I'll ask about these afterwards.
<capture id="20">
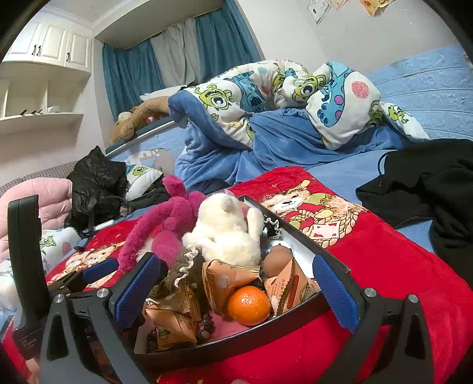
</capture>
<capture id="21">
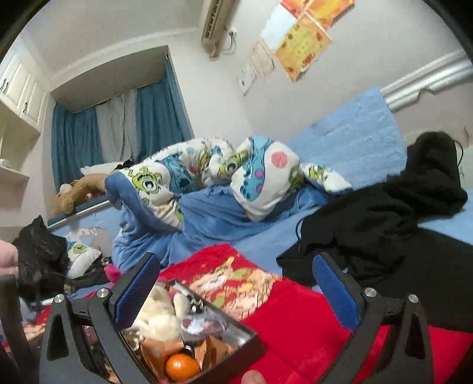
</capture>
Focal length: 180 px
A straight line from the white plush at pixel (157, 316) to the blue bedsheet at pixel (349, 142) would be 34 in long.
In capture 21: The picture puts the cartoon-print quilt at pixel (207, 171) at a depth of 43 in.
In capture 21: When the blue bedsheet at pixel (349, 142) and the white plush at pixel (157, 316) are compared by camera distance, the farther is the blue bedsheet.
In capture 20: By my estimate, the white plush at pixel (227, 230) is 7 in from the camera.
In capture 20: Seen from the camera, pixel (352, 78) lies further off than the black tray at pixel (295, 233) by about 11 in.
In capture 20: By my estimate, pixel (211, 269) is 5 in from the camera.
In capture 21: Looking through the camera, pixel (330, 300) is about 3 in away.
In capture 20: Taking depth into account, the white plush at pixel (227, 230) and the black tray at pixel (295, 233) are 3 in apart.
